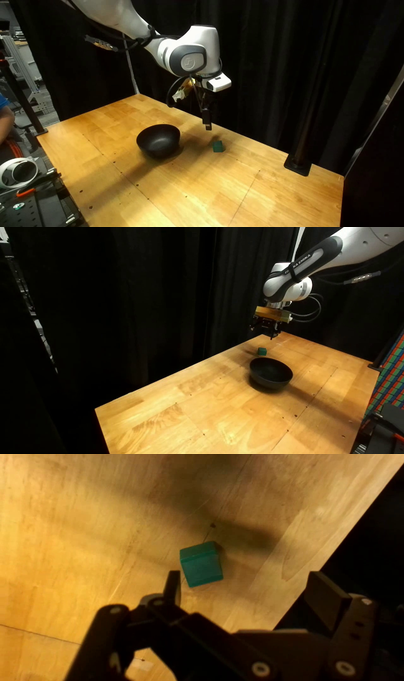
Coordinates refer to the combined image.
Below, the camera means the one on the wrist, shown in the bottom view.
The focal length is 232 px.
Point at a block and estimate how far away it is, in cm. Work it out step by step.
Location: (201, 564)
Edges: (198, 544), (208, 583)
Size in pixels = √((208 − 198)² + (583 − 544)²) = 40 px
Real size ≈ 4.7 cm
Depth = focal length × real size ÷ size in pixels = 232 × 4.7 ÷ 40 = 27.3 cm
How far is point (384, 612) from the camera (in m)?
0.117
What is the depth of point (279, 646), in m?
0.087
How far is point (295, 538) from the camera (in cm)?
28.5
